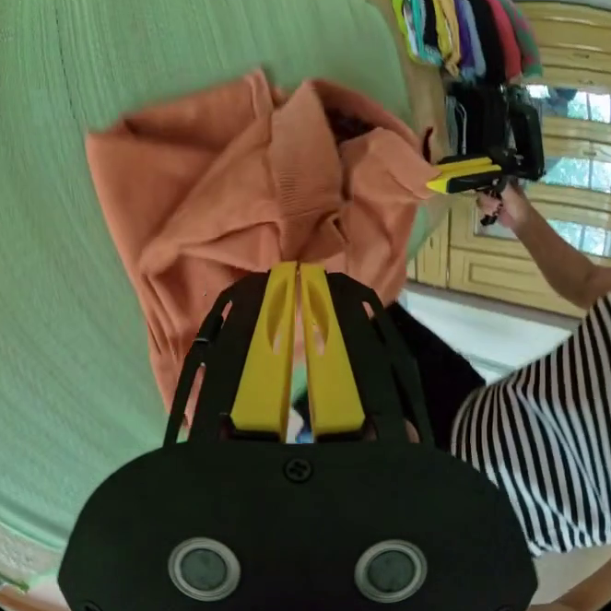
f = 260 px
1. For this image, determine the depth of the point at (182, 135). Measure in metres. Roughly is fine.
0.21 m
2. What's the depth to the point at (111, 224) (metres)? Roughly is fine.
0.18 m
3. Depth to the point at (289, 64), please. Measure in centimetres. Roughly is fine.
26 cm
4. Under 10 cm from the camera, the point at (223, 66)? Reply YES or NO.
NO
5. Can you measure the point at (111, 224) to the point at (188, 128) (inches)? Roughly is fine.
5 in
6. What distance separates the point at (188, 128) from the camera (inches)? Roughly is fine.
8 in
